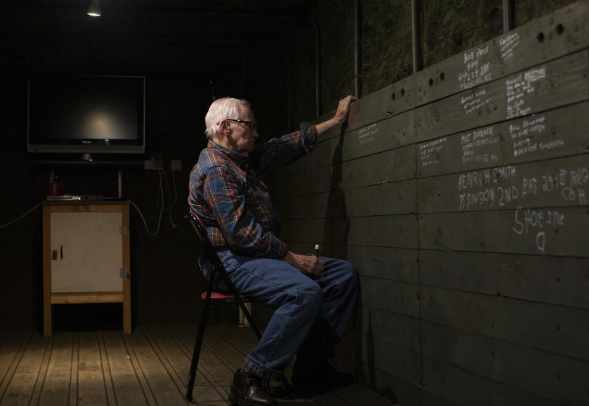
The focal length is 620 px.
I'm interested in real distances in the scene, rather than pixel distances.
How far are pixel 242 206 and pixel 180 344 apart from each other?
6.13ft

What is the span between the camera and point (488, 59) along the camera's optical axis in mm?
1908

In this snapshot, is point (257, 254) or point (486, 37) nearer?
point (486, 37)

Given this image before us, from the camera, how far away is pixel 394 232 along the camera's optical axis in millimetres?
2551

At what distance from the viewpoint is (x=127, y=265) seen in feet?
15.1

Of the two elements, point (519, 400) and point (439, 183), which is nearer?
point (519, 400)

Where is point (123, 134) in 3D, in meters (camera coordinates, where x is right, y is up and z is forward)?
(-1.39, 0.56, 5.03)

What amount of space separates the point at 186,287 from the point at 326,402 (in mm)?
2838

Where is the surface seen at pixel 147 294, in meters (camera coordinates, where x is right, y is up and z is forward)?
(-1.23, -0.77, 5.20)

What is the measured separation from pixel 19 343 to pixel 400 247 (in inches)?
117

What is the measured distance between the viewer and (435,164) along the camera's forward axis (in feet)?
7.33

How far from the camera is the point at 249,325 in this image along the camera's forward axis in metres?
4.78

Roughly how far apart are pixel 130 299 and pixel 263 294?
2420mm

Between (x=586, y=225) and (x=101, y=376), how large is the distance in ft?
8.32

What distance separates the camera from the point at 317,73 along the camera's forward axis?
3648mm

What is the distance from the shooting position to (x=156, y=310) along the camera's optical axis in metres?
5.20

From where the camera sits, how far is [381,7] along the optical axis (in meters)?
2.81

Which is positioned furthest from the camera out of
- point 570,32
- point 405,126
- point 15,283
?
point 15,283

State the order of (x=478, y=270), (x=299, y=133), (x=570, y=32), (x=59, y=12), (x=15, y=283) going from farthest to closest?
1. (x=15, y=283)
2. (x=59, y=12)
3. (x=299, y=133)
4. (x=478, y=270)
5. (x=570, y=32)

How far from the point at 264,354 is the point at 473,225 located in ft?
3.24

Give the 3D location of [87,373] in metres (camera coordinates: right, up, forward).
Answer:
(-1.09, -0.90, 3.27)

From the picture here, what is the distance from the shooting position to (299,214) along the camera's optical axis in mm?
3734
